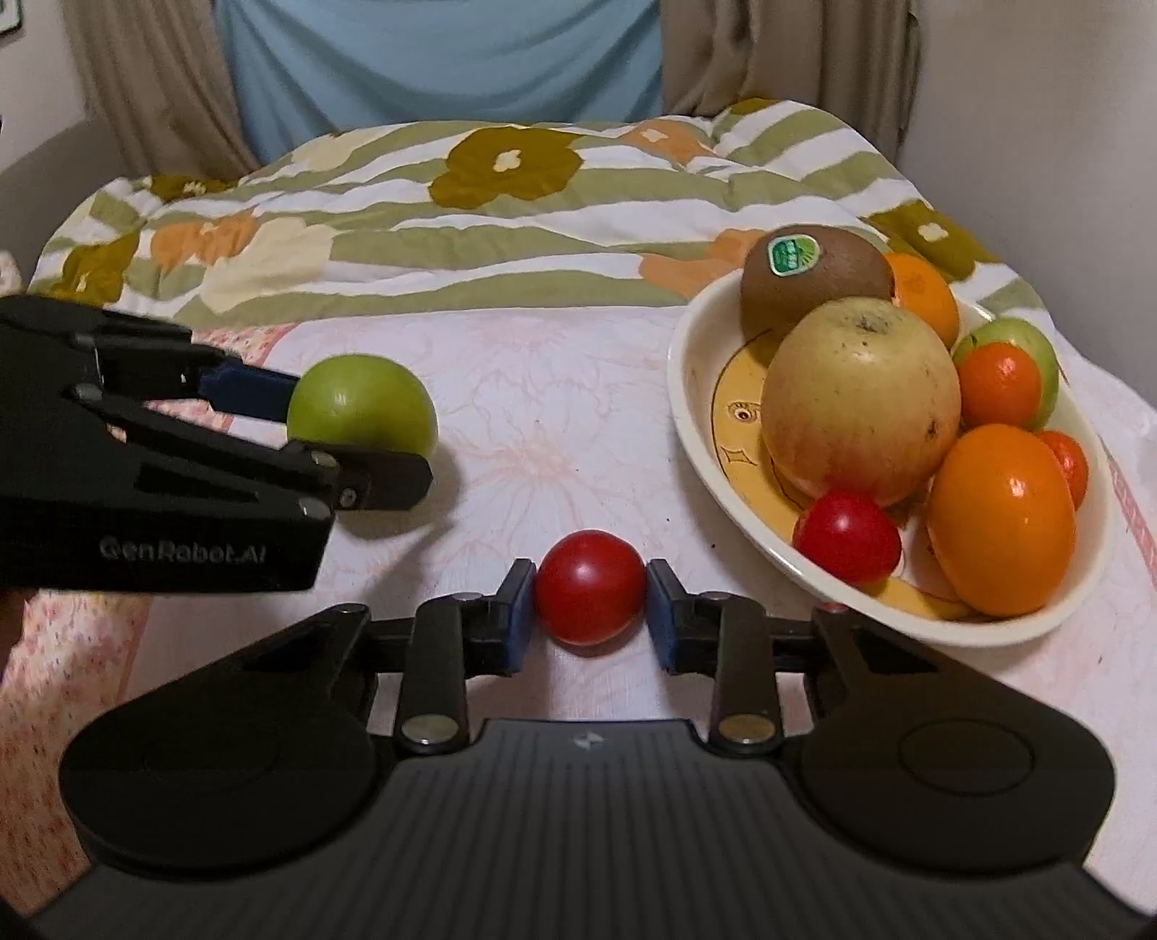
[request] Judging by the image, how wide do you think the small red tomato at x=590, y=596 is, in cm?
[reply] 3.3 cm.
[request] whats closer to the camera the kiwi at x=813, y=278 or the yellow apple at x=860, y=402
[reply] The yellow apple.
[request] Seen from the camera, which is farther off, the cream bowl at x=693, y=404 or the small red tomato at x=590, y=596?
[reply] The cream bowl.
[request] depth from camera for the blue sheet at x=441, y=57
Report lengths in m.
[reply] 1.070 m.
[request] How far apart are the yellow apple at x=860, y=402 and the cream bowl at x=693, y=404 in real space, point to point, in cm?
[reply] 6.1 cm.
